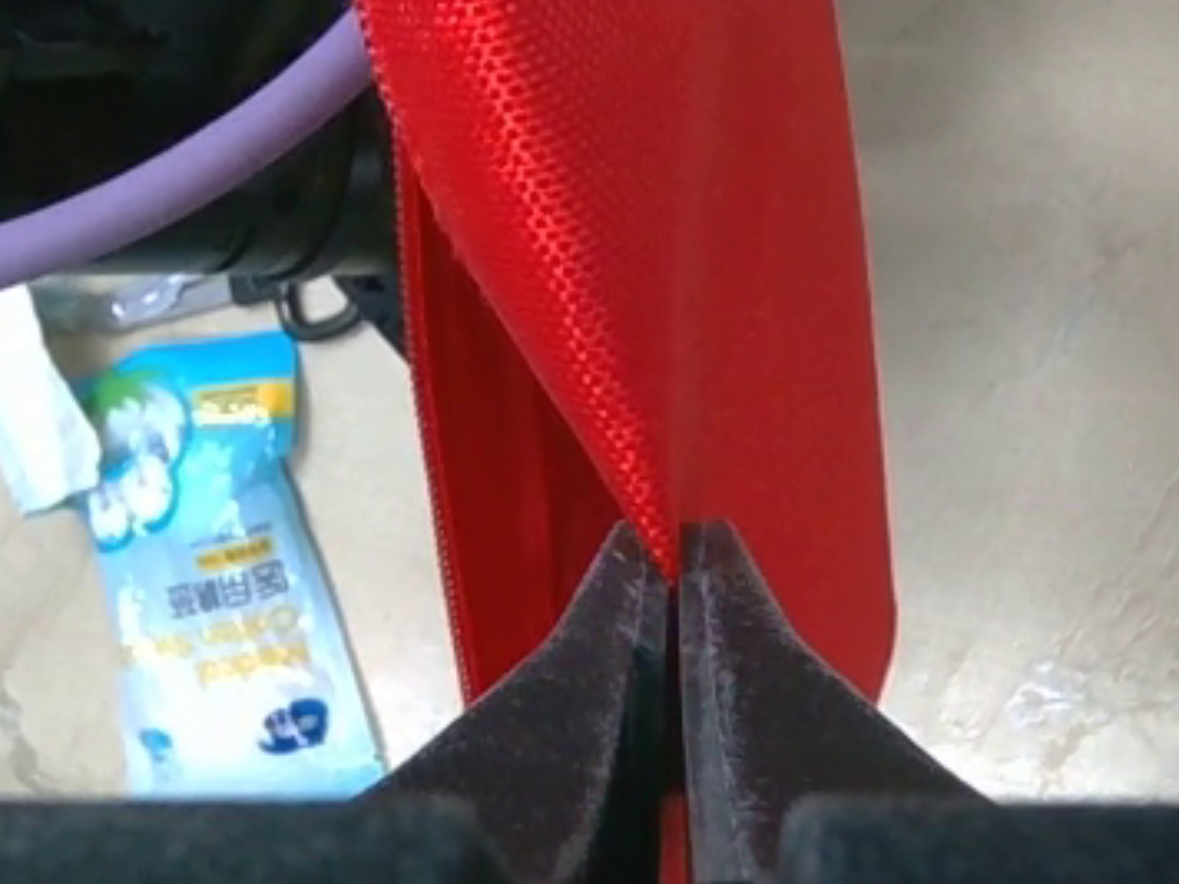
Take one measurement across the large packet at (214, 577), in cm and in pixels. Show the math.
Actual span ≈ 7.0 cm
Endpoints: (112, 594), (318, 561)
Span in pixels = √((318 − 112)² + (594 − 561)²) = 209 px
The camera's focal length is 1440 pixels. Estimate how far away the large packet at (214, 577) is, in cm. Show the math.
Depth = focal length × actual span / span in pixels = 1440 × 7.0 / 209 = 48.2 cm
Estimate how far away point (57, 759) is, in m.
0.486
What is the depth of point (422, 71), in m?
0.112
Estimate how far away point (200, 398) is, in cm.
45.8
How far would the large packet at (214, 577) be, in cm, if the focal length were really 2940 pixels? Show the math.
Depth = focal length × actual span / span in pixels = 2940 × 7.0 / 209 = 98.5 cm
